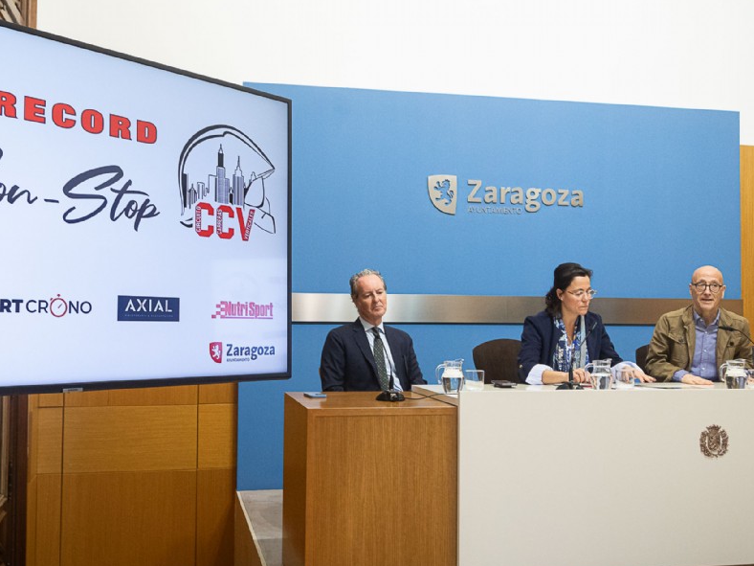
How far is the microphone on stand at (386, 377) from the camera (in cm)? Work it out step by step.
Edges: (380, 337), (386, 400)
Real span ≈ 20.8 cm
Span in the image = sqrt((386 - 380)^2 + (400 - 337)^2) = 63 px
Focal length ≈ 880 px
Distance from the camera = focal length * real span / span in the image = 880 * 20.8 / 63 = 290.5 cm
